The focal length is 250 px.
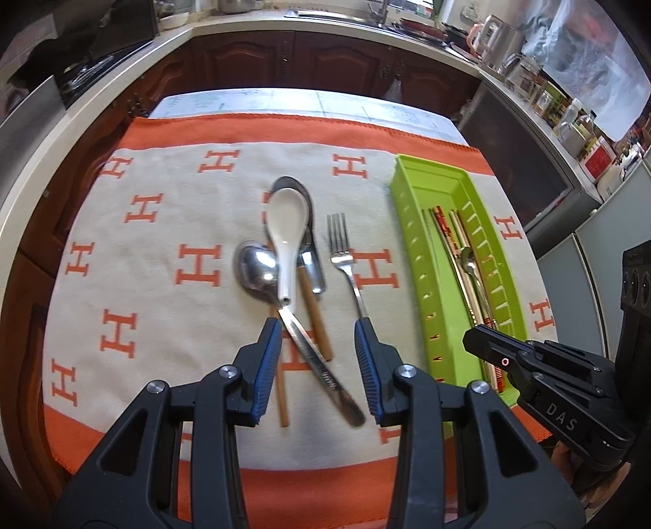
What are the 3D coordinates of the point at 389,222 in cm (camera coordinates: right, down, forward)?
(8.0, -3.7, 27.3)

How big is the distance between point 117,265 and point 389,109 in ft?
1.72

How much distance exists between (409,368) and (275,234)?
0.599 feet

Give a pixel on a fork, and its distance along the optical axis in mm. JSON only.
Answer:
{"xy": [342, 252], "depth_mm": 244}

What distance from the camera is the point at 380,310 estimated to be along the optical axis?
22.2 centimetres

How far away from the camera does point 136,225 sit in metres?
0.22

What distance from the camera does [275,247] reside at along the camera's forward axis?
0.23 metres

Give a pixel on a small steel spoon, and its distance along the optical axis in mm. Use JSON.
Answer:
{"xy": [468, 259], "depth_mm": 248}

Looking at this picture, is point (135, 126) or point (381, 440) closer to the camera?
point (381, 440)

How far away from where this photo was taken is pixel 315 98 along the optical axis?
1.337 ft

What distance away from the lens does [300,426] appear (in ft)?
0.54

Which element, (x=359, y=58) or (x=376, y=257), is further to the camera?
(x=359, y=58)

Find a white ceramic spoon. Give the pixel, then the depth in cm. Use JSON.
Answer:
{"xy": [287, 228], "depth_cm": 23.5}

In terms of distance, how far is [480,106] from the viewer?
2.250 feet

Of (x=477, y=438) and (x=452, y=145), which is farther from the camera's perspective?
(x=452, y=145)

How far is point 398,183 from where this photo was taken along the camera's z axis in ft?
0.89

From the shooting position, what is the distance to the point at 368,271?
0.24 meters

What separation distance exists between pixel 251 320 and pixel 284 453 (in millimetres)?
117

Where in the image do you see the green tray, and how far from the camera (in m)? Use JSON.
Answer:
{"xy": [411, 228], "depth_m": 0.245}

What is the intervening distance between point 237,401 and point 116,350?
190mm

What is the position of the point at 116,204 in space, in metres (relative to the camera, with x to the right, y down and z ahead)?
(-0.253, -0.065, 0.232)

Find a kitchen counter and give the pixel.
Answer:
(122,69)
